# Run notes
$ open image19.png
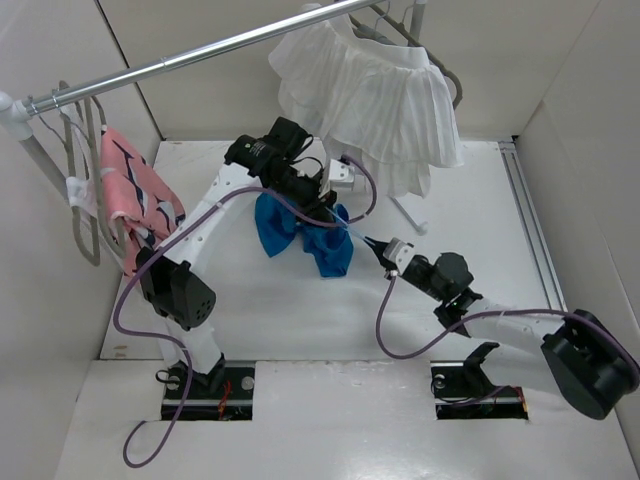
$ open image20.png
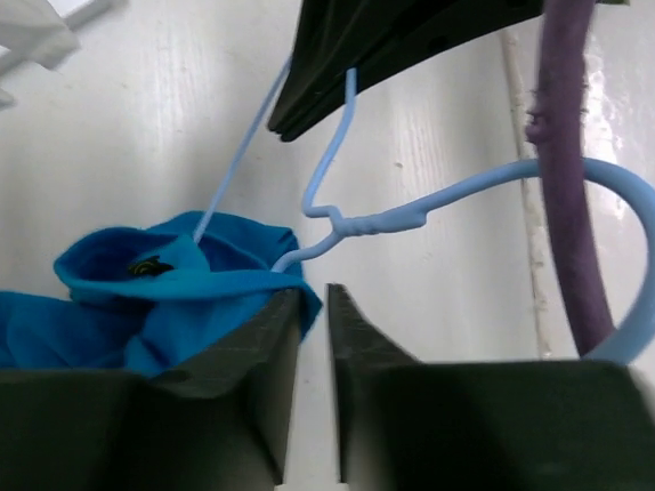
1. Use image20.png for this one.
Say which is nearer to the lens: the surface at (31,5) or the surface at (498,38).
surface at (31,5)
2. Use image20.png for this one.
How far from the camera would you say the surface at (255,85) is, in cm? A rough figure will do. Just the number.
39
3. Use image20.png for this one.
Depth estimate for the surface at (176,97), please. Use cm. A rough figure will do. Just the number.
39
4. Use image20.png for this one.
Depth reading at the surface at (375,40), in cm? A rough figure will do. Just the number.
18
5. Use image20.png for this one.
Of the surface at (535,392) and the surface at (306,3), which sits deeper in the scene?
surface at (306,3)
